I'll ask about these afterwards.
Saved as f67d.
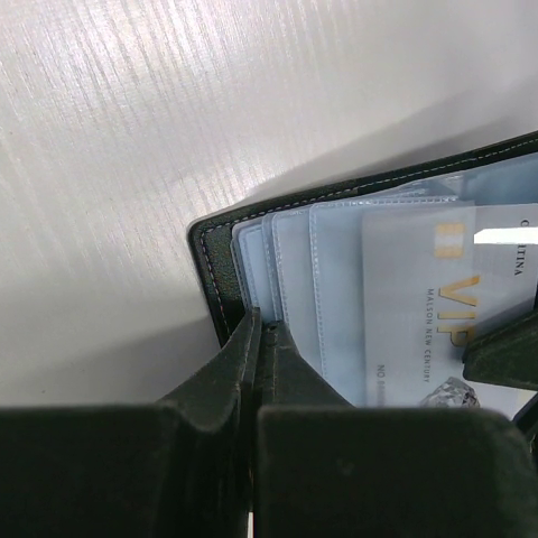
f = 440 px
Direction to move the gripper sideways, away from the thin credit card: left.
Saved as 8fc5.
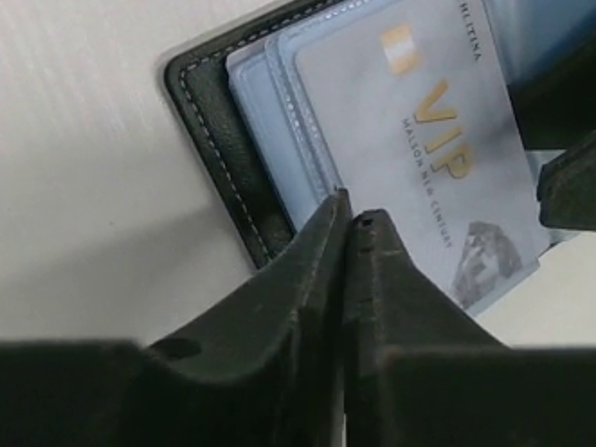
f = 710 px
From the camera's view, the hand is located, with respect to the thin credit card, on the left.
